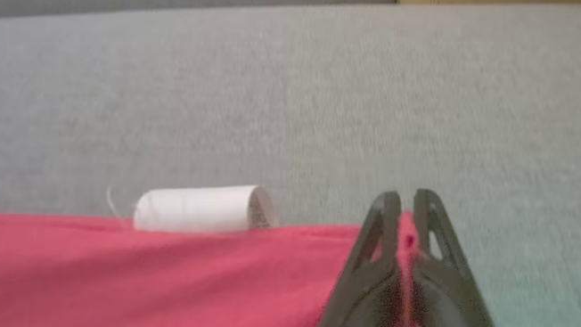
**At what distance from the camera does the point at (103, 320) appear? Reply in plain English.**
Along the camera's viewing axis, the point at (103, 320) is 0.147m out.

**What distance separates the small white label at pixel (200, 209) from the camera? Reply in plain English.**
The estimated depth of the small white label at pixel (200, 209) from the camera is 0.155m.

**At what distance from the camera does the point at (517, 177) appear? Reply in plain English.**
The estimated depth of the point at (517, 177) from the camera is 0.161m.

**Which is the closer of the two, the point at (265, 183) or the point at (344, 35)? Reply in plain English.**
The point at (265, 183) and the point at (344, 35) differ in depth, and the closer of them is the point at (265, 183).

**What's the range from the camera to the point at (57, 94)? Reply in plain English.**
Seen from the camera, the point at (57, 94) lies at a depth of 0.228m.

